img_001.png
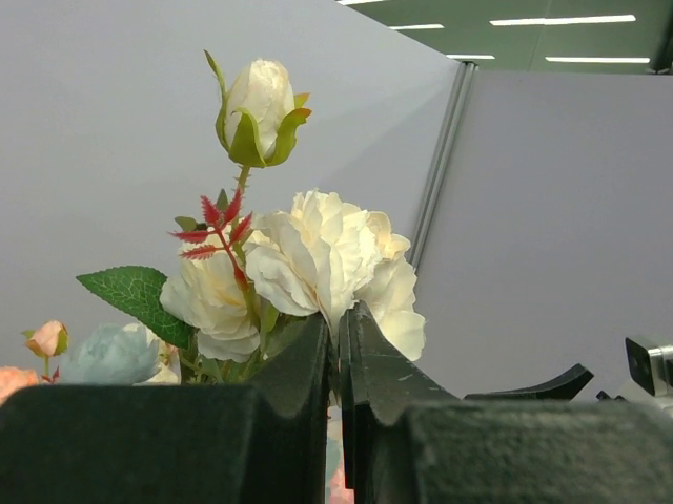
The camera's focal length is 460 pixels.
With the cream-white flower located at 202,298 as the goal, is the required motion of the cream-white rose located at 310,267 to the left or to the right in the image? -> left
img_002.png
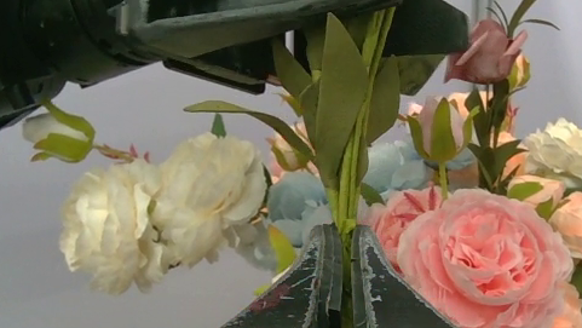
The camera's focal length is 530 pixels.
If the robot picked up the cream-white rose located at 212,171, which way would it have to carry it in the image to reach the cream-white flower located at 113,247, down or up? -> down
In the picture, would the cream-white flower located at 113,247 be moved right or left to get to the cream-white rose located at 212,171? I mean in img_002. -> right
